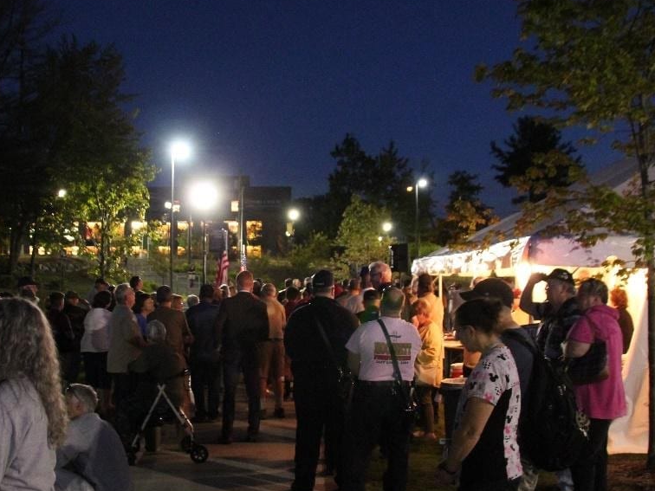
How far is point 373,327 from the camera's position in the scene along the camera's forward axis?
710cm

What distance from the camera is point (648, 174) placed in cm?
963

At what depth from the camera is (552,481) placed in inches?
335

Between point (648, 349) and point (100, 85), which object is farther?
point (100, 85)

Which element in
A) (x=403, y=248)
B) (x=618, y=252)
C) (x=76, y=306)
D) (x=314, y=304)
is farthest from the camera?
(x=403, y=248)

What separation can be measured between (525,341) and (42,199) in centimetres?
3482

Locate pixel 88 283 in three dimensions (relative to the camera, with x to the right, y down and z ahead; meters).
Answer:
(-12.62, 2.02, 44.67)

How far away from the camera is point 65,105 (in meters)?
37.8

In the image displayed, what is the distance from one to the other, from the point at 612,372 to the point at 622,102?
2769 mm

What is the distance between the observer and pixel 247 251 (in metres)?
66.2

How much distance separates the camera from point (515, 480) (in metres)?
4.37

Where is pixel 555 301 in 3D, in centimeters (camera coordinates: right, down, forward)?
(186, 46, 708)

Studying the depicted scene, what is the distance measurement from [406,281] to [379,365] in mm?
13477

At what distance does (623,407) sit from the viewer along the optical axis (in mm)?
7128

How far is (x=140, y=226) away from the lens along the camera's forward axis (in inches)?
1195

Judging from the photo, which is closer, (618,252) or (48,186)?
(618,252)

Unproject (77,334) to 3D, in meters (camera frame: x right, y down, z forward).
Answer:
(-3.72, 1.33, 12.55)

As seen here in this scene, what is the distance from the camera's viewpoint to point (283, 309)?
13.3 m

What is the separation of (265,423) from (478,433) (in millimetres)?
8135

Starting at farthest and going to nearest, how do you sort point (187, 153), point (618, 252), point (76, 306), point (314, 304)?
point (187, 153)
point (76, 306)
point (618, 252)
point (314, 304)

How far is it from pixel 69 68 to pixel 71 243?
44.3ft

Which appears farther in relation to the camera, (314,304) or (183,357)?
(183,357)

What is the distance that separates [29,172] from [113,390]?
27.7 meters
